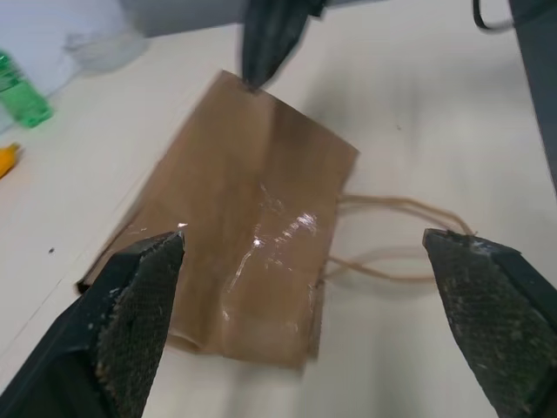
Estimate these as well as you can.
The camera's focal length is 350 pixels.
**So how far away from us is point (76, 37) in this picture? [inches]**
around 28.2 in

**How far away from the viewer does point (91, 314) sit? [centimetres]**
around 6.1 cm

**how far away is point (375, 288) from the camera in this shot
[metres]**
around 0.220 m

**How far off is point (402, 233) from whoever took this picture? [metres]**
around 0.243 m

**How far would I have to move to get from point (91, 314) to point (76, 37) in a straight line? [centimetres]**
around 85.4 cm

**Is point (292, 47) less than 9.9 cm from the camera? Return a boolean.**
false

